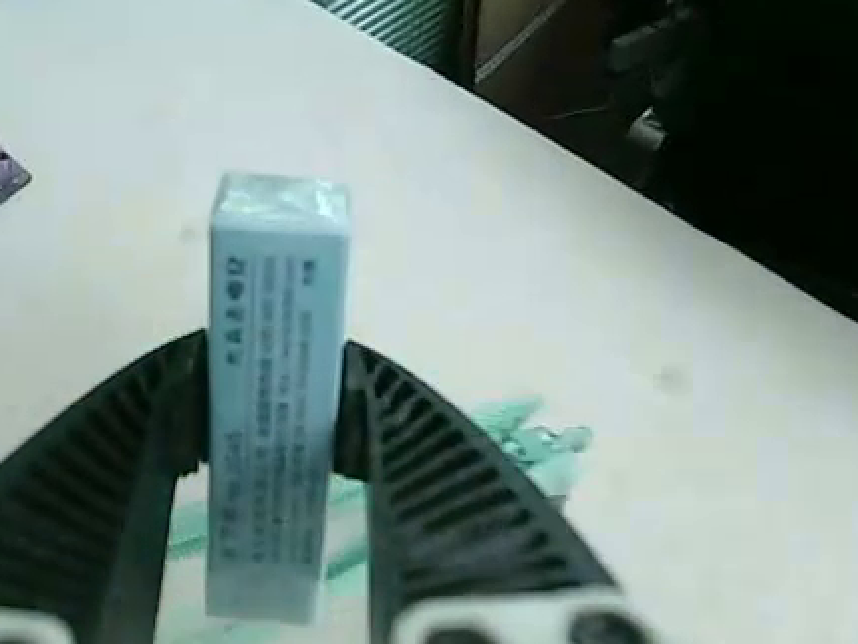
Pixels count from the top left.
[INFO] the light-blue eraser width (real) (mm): 18
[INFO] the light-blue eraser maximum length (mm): 71
